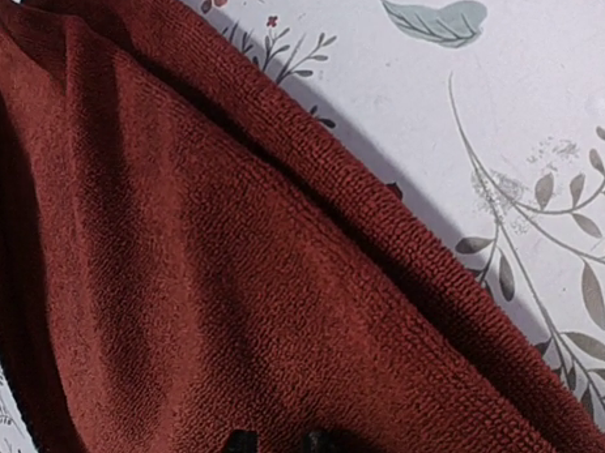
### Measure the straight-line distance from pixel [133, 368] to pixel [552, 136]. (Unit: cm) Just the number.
12.5

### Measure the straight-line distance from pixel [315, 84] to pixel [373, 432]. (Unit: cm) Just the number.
8.5

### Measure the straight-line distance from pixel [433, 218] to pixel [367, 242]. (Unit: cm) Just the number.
1.6

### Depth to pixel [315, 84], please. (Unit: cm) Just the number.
11.2

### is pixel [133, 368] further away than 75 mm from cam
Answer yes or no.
Yes

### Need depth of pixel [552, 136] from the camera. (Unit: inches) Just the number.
3.2

